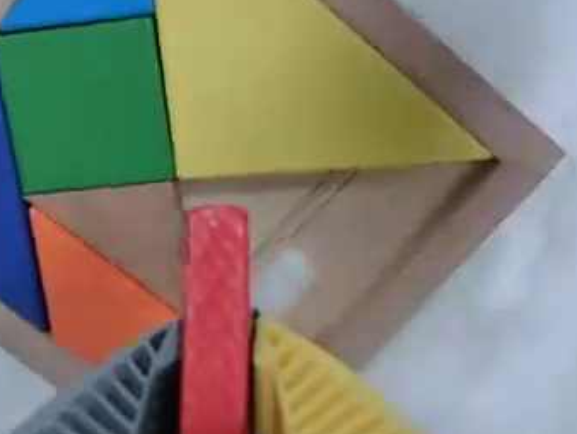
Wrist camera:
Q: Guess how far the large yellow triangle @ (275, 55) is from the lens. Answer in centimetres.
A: 16.6 cm.
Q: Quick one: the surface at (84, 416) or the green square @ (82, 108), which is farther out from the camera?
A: The green square @ (82, 108).
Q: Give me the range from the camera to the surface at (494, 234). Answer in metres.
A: 0.186 m.
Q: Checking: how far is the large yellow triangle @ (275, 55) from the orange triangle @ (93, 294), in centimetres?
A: 7.1 cm.
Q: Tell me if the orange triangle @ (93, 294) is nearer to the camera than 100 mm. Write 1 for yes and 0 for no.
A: 0
